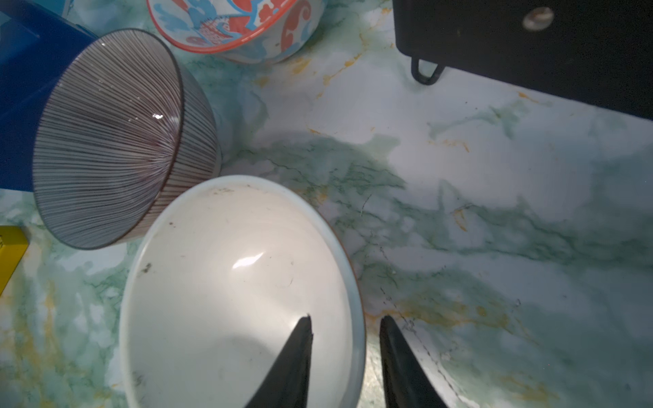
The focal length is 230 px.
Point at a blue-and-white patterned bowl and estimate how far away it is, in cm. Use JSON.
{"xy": [255, 31], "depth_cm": 11.4}
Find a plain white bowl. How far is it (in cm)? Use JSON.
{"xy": [241, 262], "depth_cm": 14.4}
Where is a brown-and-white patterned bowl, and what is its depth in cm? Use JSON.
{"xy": [126, 146], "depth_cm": 17.2}
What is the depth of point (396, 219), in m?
0.14
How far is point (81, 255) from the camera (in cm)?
19.8
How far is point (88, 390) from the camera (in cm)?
17.6
